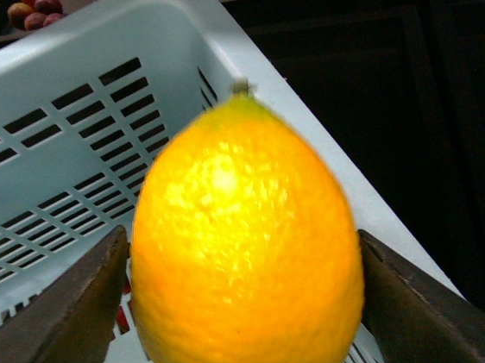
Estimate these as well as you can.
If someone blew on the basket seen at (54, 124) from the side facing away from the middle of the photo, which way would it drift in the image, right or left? Right
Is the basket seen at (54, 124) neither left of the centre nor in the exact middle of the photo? No
